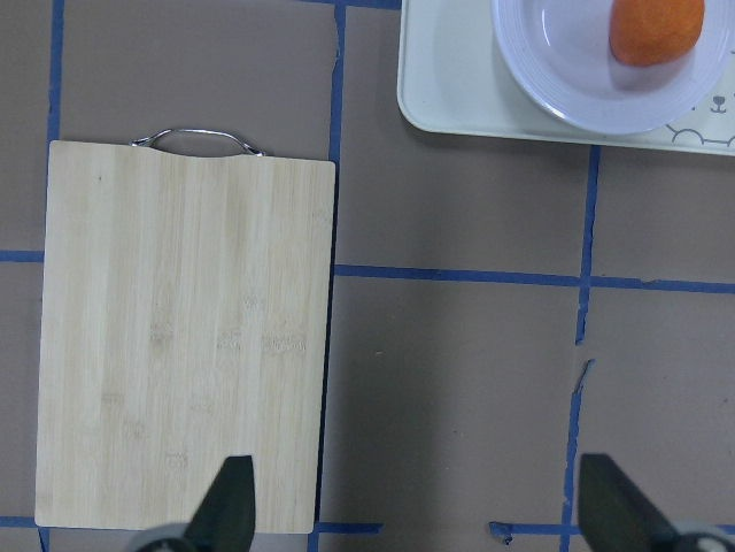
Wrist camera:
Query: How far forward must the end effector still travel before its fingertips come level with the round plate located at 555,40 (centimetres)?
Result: Roughly 34.7 cm.
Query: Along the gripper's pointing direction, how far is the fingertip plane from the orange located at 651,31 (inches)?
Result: 11.5 in forward.
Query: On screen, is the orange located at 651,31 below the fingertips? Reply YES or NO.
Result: NO.
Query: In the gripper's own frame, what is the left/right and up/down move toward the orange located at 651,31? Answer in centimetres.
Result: Shift 21.5 cm right and 22.7 cm up.
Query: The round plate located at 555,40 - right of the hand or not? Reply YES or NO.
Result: YES
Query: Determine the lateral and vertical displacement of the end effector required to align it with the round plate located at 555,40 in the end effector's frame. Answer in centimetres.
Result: It's 15.5 cm right and 23.7 cm up.
